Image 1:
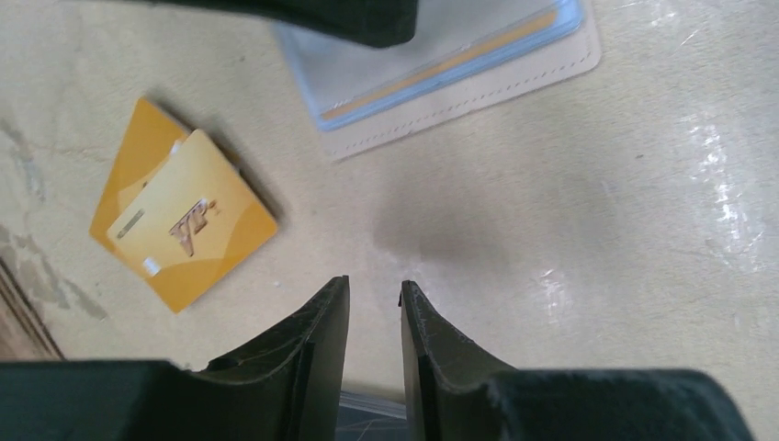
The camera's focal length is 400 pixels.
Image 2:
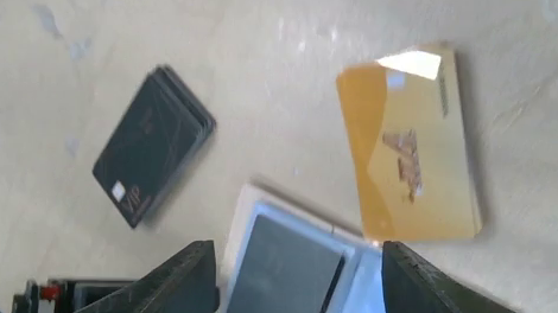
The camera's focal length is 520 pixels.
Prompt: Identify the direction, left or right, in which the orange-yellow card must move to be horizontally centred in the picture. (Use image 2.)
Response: left

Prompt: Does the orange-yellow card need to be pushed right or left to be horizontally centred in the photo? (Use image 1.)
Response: right

